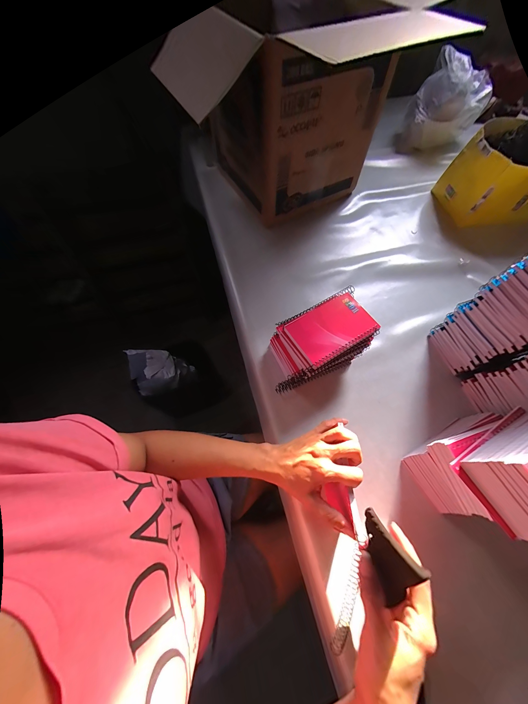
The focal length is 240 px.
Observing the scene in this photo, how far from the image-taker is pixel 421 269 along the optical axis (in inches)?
21.14

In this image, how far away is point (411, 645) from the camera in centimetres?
19.9

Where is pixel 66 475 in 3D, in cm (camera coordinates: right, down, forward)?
(-16.4, 10.2, 19.5)

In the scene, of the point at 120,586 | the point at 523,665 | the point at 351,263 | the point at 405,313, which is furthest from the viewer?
the point at 351,263

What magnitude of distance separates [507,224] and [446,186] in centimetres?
17.5

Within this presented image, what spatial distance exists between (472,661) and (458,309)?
46.1 centimetres

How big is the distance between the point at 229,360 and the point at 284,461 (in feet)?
3.888

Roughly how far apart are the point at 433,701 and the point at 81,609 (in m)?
0.408

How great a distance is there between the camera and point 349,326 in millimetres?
366

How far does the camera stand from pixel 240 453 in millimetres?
329

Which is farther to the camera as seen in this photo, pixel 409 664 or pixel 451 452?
pixel 451 452

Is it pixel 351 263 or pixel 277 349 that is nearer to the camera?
pixel 277 349

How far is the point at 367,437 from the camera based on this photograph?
1.272ft

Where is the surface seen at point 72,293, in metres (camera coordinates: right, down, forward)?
(-0.927, -0.285, 1.143)

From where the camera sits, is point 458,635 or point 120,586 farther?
point 458,635

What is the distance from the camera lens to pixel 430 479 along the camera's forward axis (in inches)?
12.82

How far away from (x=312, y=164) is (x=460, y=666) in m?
0.810

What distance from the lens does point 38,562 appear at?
0.510 feet

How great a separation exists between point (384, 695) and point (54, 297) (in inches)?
61.76

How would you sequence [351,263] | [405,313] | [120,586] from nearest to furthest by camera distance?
[120,586]
[405,313]
[351,263]

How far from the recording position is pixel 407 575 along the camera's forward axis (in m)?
0.215

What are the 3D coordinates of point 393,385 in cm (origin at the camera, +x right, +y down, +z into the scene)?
(23.1, 6.0, 42.3)

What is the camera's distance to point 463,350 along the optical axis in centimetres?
40.8
